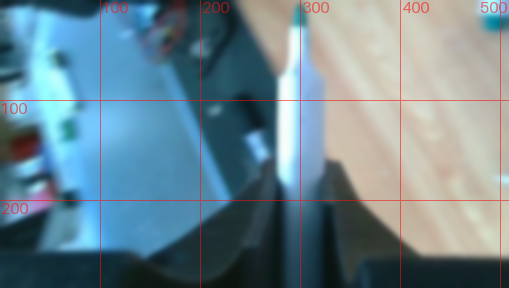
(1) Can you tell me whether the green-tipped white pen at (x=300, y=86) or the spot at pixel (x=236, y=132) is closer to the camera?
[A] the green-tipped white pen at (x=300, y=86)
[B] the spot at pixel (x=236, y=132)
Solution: A
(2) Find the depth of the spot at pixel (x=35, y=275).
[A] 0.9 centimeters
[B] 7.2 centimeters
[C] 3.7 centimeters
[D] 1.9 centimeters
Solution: C
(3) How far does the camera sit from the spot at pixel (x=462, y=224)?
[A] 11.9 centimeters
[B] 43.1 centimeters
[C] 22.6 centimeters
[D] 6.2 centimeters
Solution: C
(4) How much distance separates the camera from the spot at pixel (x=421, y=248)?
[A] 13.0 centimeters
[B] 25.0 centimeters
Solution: B
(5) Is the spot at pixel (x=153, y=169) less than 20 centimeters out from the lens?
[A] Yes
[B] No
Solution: B
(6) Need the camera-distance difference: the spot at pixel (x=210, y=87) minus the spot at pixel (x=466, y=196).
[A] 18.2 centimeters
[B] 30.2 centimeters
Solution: A
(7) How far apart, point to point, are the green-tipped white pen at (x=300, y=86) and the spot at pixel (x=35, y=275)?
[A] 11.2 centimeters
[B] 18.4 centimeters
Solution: A
